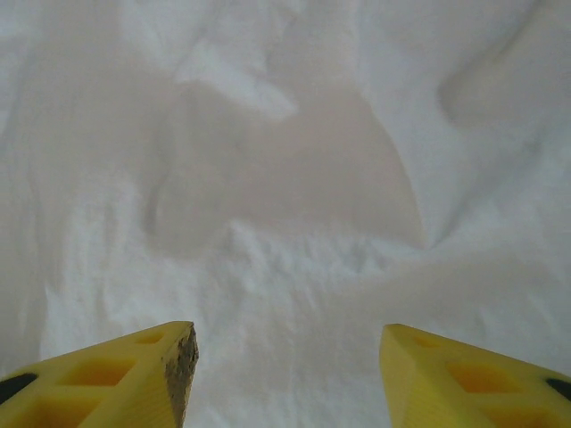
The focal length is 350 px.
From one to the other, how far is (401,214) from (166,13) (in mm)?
205

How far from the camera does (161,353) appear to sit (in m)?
0.073

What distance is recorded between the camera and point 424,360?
0.232ft

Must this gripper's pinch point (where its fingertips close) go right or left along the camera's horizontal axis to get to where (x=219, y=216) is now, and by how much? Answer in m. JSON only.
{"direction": "left", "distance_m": 0.043}

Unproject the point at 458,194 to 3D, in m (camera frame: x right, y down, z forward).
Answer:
(0.089, -0.010, 0.177)

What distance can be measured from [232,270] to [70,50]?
215mm

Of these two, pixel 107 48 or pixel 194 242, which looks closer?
pixel 194 242

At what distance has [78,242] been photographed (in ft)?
0.869

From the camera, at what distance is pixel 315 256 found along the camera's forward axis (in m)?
0.202

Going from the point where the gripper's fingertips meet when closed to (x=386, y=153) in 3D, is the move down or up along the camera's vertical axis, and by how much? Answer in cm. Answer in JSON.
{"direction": "up", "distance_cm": 6.6}

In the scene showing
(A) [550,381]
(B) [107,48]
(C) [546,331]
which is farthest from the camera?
(B) [107,48]

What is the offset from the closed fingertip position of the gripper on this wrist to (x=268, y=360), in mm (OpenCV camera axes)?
(-10, 55, 117)

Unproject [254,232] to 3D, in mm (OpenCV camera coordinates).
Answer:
(-18, 11, 215)

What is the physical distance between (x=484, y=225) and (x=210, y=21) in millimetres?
204

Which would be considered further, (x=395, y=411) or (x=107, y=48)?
(x=107, y=48)

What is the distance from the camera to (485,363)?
0.231ft

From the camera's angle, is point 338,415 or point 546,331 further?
point 338,415

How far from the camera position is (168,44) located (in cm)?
23.8

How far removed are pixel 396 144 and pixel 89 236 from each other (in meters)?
0.225

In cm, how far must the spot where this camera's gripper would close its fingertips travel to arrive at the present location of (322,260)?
10.9

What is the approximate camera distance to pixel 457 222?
0.177 m

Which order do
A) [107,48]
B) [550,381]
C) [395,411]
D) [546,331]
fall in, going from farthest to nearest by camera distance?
[107,48] → [546,331] → [395,411] → [550,381]

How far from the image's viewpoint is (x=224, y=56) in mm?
223

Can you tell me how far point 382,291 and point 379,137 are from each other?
83 mm

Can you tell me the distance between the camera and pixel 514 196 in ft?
0.553

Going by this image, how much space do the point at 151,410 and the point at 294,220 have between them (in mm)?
147

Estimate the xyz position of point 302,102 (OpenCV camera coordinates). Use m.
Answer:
(0.011, -0.065, 0.205)
